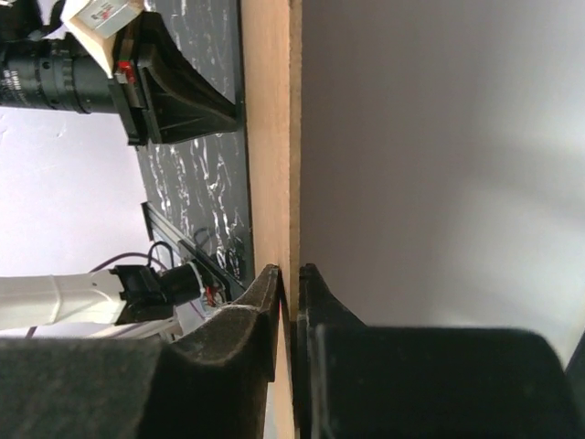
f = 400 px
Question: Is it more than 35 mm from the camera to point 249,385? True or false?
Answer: True

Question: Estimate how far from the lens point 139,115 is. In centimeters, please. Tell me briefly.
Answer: From where the picture was taken, point 139,115 is about 34.6 cm away.

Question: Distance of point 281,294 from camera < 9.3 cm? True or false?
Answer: False

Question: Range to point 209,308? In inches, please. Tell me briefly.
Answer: Along the camera's viewing axis, point 209,308 is 28.0 in out.

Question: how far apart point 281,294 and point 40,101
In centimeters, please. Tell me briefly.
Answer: Between point 281,294 and point 40,101, the distance is 30.9 cm.

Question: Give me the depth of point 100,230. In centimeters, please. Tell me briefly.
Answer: Point 100,230 appears at a camera distance of 86.0 cm.

